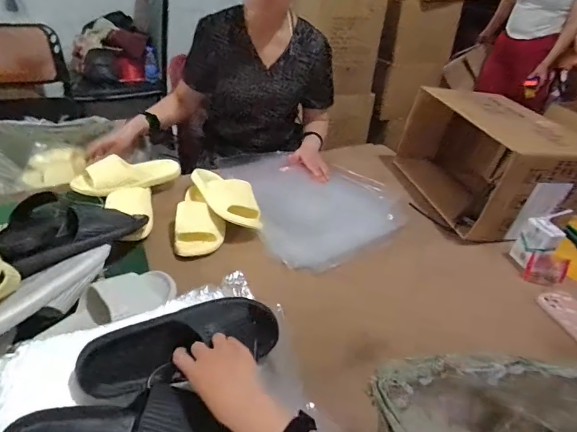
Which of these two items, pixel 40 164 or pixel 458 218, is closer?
pixel 458 218

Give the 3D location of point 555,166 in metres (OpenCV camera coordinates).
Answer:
(0.538, -0.100, 0.757)

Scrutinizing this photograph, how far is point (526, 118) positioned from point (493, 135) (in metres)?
0.094

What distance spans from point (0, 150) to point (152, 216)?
1.960ft

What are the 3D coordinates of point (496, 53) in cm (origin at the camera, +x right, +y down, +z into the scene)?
(98.6, -77.4, 179.0)

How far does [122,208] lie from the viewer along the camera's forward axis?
845mm

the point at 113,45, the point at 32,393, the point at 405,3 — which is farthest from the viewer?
the point at 113,45

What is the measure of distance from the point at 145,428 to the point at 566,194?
889 mm

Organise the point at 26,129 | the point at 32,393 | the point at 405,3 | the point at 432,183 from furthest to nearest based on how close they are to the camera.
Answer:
the point at 405,3 → the point at 26,129 → the point at 432,183 → the point at 32,393

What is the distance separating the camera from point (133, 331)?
0.521 metres

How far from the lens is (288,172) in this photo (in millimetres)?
1053

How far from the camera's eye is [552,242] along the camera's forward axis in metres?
0.748

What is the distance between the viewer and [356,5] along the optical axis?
1666mm

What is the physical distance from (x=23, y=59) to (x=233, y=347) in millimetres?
1902

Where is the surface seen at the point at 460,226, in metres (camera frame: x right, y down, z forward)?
(0.387, 0.024, 0.850)

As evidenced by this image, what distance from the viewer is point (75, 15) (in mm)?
2032

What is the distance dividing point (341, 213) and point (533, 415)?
0.586 m

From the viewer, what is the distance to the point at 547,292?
70.4cm

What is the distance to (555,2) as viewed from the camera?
1.603 metres

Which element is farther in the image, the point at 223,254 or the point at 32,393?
the point at 223,254

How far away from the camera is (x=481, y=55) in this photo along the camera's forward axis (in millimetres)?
1881

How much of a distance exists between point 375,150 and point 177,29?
1.541 m
